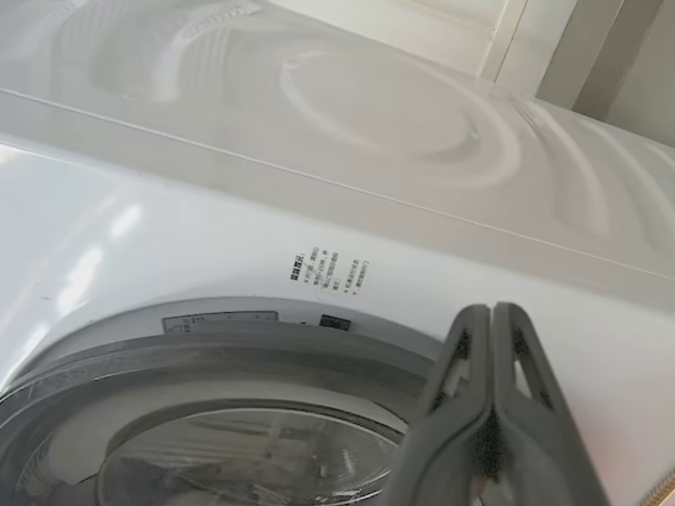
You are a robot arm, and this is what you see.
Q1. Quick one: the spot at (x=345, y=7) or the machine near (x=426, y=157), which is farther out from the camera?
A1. spot at (x=345, y=7)

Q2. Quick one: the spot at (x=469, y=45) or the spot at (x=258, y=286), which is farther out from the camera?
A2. spot at (x=469, y=45)

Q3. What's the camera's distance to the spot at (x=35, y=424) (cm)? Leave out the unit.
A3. 44.6

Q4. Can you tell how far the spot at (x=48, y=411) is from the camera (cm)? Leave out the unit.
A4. 43.8

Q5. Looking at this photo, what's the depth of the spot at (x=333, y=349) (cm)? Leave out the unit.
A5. 39.0

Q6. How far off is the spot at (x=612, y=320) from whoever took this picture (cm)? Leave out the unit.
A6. 39.5

